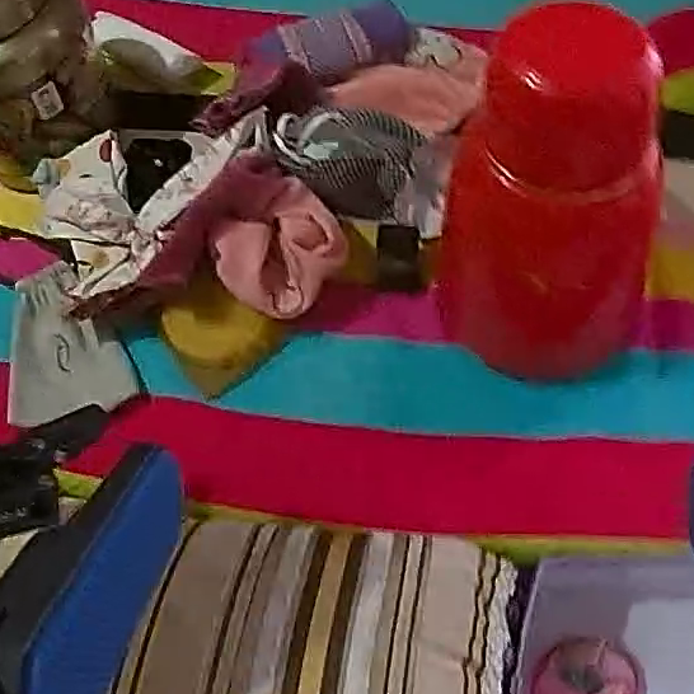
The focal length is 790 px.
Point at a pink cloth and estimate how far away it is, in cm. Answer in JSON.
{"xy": [285, 242], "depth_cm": 51.2}
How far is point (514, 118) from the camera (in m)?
0.364
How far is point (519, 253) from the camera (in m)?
0.409
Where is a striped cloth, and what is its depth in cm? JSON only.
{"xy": [551, 439], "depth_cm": 47.7}
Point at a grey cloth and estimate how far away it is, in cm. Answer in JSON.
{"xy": [61, 356], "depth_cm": 51.2}
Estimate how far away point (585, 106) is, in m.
0.343
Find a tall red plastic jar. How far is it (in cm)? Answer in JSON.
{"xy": [551, 196], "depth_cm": 38.2}
